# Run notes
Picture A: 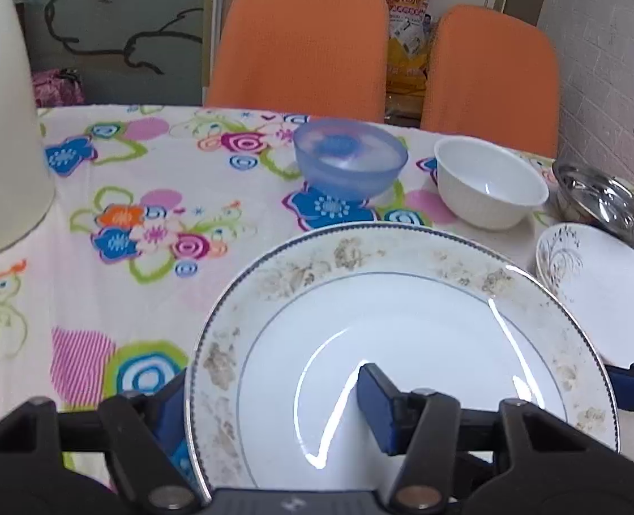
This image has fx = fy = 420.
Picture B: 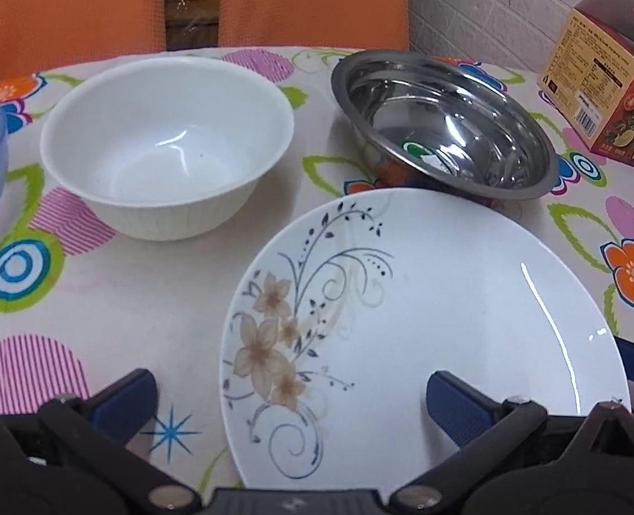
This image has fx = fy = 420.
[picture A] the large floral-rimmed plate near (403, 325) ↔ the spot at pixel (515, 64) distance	0.94m
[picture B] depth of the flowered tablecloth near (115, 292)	0.16m
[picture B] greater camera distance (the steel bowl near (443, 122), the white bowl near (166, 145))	The steel bowl
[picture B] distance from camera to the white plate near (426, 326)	0.18m
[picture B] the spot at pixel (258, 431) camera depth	0.12m
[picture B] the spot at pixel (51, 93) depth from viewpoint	0.24m
